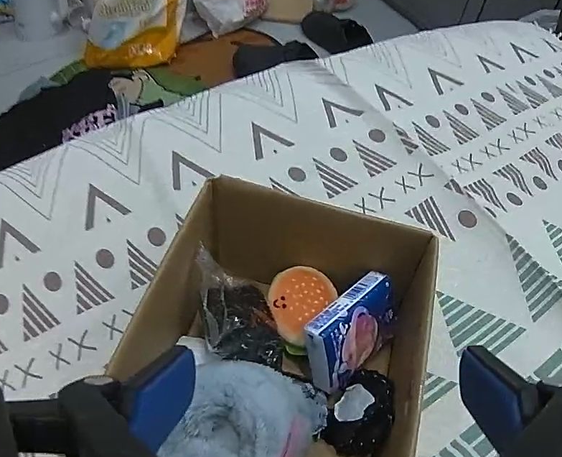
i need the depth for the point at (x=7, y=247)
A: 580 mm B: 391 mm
B: 391 mm
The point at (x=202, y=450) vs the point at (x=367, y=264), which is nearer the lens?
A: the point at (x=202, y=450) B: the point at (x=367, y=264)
A: the point at (x=202, y=450)
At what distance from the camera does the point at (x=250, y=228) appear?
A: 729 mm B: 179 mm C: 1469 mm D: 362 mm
D: 362 mm
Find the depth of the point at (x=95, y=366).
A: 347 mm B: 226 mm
A: 347 mm
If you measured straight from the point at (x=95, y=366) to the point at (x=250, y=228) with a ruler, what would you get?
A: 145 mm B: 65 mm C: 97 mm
A: 145 mm
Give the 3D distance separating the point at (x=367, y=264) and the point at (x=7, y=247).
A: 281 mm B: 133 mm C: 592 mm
A: 281 mm
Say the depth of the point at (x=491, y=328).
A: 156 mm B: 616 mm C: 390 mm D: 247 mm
C: 390 mm
